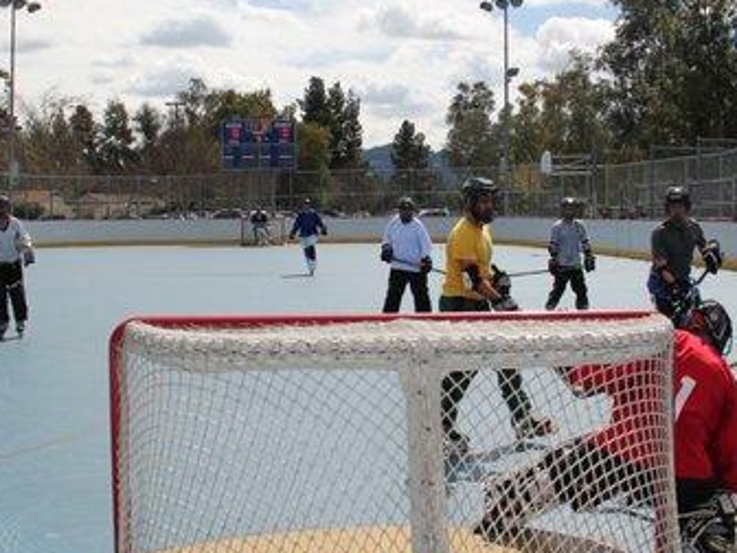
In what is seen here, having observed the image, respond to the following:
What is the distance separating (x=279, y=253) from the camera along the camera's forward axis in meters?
33.6

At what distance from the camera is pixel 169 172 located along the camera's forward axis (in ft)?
223

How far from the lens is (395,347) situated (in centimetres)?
292

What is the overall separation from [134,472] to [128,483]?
38 mm

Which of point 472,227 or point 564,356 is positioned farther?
point 472,227

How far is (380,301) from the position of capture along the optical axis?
16216 millimetres

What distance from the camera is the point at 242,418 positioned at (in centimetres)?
332

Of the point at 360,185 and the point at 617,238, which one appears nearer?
the point at 617,238

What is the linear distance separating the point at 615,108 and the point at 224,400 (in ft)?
181

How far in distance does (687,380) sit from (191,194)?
4114 centimetres

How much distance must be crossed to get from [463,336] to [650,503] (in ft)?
2.96

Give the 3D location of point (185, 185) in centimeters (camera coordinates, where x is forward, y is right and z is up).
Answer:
(4422, -745, 371)

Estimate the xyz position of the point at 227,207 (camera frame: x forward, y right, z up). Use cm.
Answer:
(4391, -571, 279)

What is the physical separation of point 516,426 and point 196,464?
1126 millimetres

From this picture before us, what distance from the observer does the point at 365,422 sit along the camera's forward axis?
3223mm

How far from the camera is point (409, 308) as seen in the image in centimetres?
1457

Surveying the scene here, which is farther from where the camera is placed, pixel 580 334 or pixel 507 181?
pixel 507 181

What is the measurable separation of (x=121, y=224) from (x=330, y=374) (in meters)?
39.6

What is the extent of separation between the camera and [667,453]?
340 cm

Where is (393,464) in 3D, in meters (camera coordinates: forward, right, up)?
(3.15, 0.07, -0.54)

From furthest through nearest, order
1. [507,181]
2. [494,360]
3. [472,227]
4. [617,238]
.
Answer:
[507,181] → [617,238] → [472,227] → [494,360]

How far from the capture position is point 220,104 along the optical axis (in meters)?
76.8

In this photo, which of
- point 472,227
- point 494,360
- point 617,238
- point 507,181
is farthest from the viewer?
point 507,181
